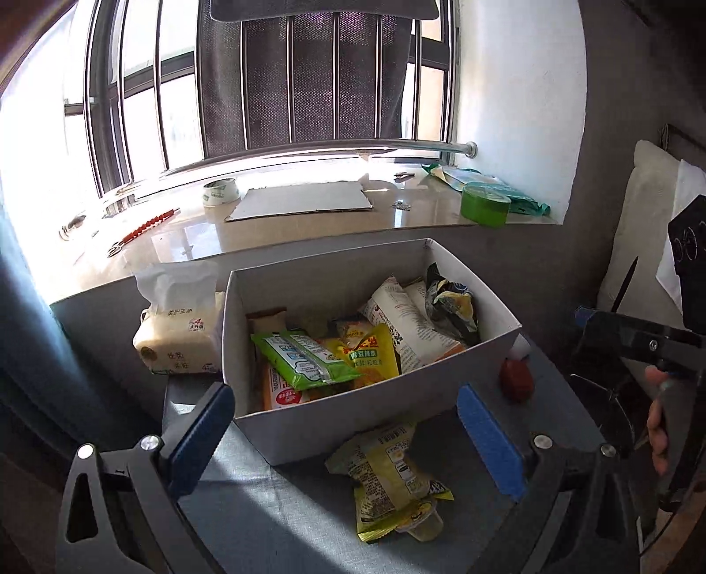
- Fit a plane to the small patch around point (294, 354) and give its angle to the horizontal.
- 28°
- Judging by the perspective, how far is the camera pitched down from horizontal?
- 36°
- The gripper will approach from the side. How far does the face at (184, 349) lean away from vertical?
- 6°
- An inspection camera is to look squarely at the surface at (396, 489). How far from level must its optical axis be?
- 55°
